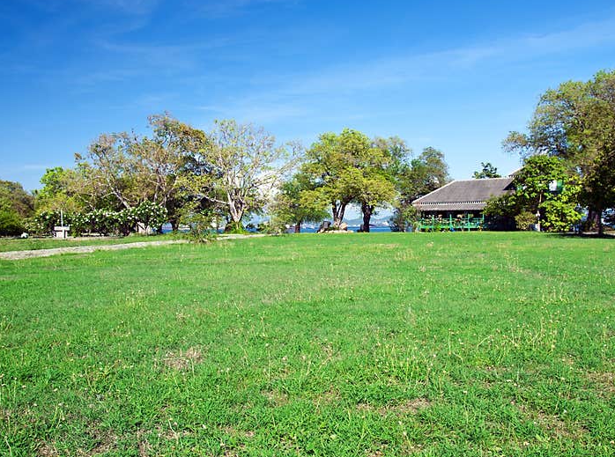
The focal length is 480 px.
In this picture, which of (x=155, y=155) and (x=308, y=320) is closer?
(x=308, y=320)

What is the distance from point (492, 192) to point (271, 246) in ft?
112

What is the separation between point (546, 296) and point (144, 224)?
31.7 m

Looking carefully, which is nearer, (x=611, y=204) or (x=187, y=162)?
(x=611, y=204)

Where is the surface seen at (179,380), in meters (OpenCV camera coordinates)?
(-1.16, 1.38, 4.34)

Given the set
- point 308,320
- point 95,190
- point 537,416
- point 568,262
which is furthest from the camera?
point 95,190

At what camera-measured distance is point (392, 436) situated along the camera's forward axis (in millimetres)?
3218

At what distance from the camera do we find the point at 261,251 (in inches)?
789

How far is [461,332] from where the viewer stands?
5.73 meters

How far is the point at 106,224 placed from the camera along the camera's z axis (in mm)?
34049

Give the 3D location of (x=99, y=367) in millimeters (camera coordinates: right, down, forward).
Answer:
(-2046, 1372, 4748)

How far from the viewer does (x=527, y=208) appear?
4279 cm

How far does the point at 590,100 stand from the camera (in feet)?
140

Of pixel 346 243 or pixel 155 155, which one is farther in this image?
pixel 155 155

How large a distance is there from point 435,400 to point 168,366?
2.61m

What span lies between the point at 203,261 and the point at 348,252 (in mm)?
5913

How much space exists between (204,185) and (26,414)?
37.6 meters

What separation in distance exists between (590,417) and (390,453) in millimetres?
1618

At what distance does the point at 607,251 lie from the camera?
16.7 m

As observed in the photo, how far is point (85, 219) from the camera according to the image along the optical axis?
108 feet

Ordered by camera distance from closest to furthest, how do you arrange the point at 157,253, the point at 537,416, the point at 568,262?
the point at 537,416
the point at 568,262
the point at 157,253

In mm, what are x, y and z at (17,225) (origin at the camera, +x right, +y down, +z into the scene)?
(-19645, -140, 33410)

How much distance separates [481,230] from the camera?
46449 mm
